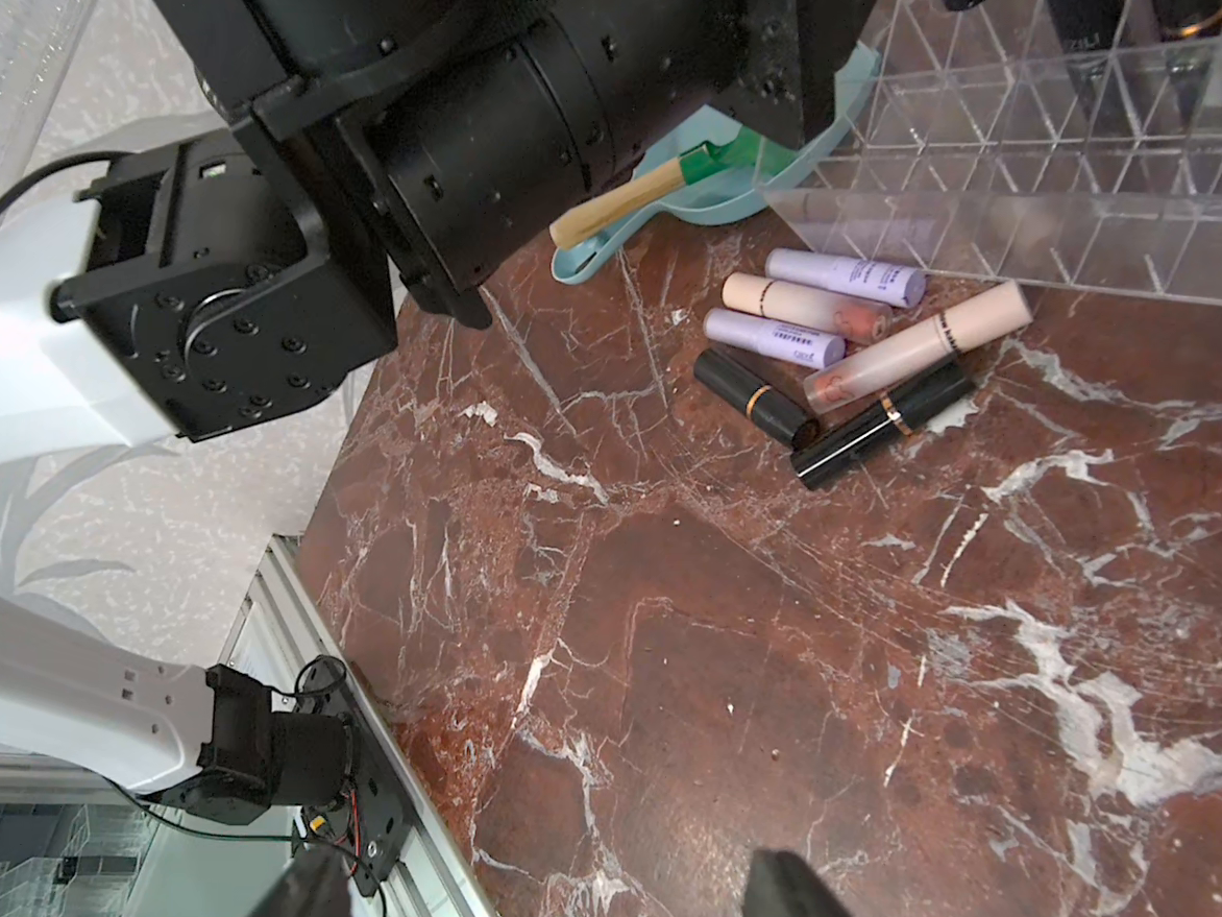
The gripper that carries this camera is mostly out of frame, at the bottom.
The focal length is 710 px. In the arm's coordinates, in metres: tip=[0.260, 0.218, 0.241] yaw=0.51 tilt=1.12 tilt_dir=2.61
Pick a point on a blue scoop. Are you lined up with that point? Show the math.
Blue scoop: pixel (728, 195)
Going straight down, the gripper lands at: (1035, 849)
Gap right in the picture ≈ -0.079 m
Gap up in the picture ≈ 0.330 m
Picture right, in the arm's axes = (cos(yaw), sin(yaw)) = (cos(0.51), sin(0.51)) = (0.873, 0.488)
Picture up, in the arm's axes = (-sin(yaw), cos(yaw)) = (-0.488, 0.873)
Move = gap right · picture right + gap up · picture up = -0.079 · (0.873, 0.488) + 0.330 · (-0.488, 0.873) = (-0.230, 0.250) m
New position = tip + move = (0.260, 0.218) + (-0.230, 0.250) = (0.030, 0.468) m
Length of the move = √((-0.230)² + 0.250²) = 0.340 m
Lined up (within 0.02 m)? 0.340 ≥ 0.02, so no
